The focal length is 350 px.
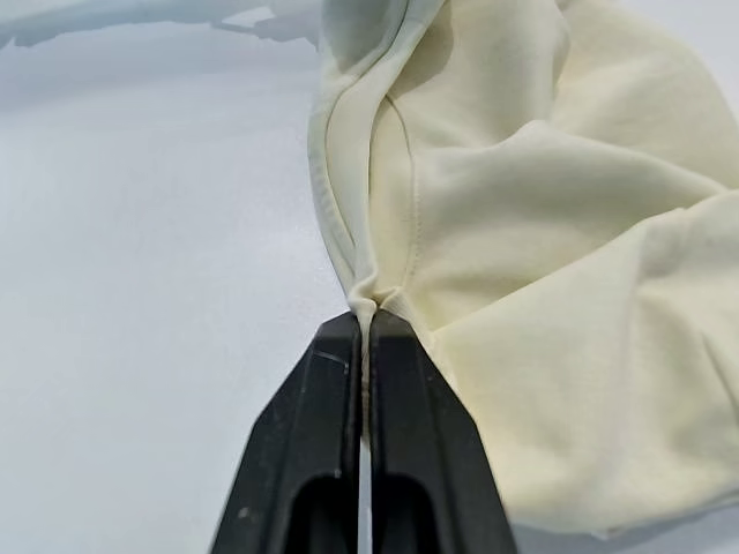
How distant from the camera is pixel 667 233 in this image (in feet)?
0.323

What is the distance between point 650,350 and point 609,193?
50 millimetres

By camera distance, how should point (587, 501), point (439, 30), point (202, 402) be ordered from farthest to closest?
point (439, 30) → point (202, 402) → point (587, 501)

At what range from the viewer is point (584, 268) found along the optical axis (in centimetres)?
9.8

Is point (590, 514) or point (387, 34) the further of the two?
point (387, 34)

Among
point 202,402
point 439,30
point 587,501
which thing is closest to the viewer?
point 587,501

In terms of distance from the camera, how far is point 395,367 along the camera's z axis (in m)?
0.068

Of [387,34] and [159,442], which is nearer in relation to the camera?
[159,442]

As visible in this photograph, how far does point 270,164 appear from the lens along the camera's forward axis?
142 millimetres

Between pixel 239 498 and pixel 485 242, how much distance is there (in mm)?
92

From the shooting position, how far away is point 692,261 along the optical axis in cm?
9.7

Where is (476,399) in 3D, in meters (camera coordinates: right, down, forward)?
(0.028, 0.027, 0.092)

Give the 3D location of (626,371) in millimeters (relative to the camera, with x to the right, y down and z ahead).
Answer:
(64, 19, 88)

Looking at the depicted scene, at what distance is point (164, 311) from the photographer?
0.117 meters

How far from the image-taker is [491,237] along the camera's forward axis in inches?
4.30

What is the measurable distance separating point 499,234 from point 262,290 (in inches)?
3.11

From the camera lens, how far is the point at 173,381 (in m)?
0.107

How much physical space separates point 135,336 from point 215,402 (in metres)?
0.036

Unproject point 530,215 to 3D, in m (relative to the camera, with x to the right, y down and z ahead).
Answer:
(0.050, -0.025, 0.109)

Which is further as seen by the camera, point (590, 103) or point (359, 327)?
point (590, 103)

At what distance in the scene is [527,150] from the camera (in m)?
0.111

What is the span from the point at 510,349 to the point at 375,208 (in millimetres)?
61

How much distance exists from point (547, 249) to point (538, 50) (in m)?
0.080
